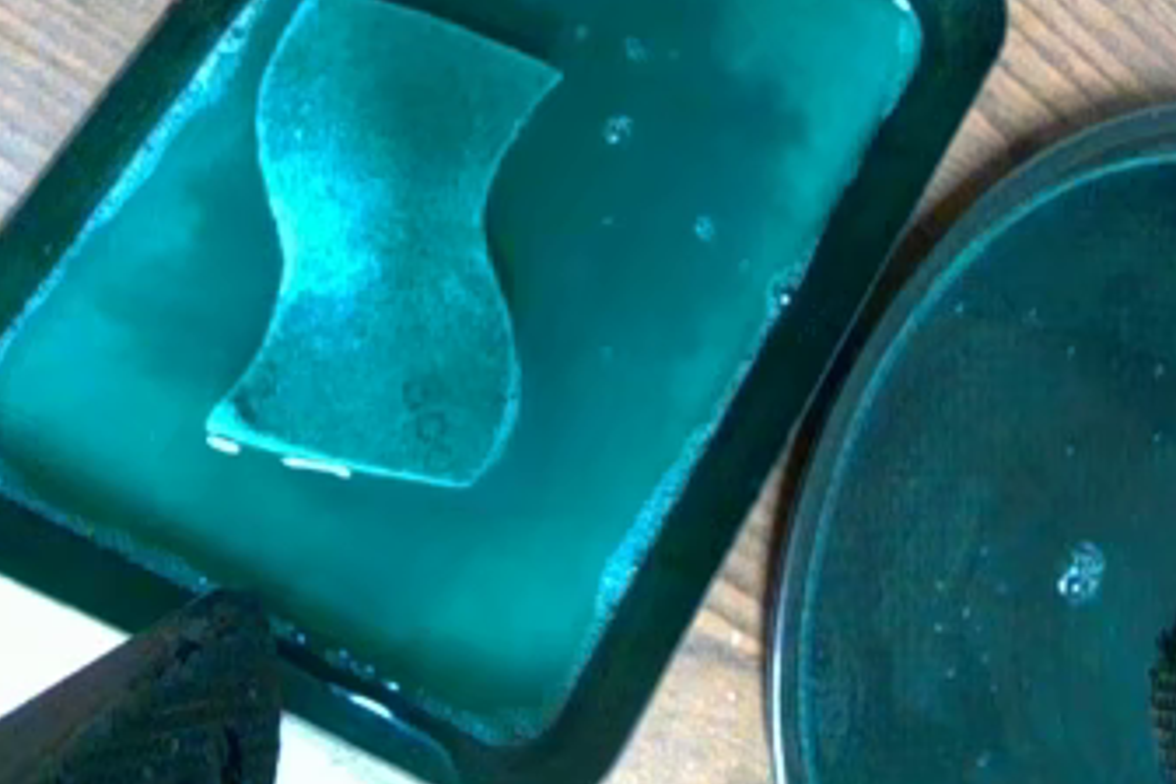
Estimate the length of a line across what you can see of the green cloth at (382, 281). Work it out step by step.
Actual span: about 12.5 cm
Edges: (353, 473), (423, 12)
Span in pixels = sqrt((423 - 353)^2 + (473 - 12)^2) = 466 px
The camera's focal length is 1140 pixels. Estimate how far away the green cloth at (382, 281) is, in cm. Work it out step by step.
Distance = focal length * actual span / span in pixels = 1140 * 12.5 / 466 = 30.6 cm
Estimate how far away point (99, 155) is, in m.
0.279
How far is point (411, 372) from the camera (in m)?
0.305
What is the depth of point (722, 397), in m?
0.339
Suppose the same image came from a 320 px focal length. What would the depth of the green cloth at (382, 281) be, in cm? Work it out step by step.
Distance = focal length * actual span / span in pixels = 320 * 12.5 / 466 = 8.6 cm
